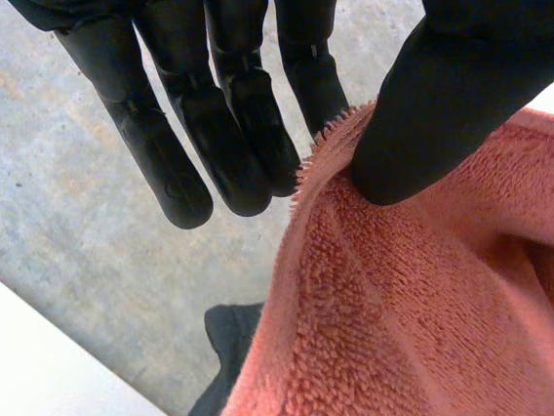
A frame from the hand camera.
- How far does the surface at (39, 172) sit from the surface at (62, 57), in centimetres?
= 17.5
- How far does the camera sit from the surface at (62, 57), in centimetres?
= 58.1
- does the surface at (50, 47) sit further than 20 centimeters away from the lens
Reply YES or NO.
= YES.
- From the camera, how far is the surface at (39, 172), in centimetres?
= 58.5
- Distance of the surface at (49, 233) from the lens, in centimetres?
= 59.3
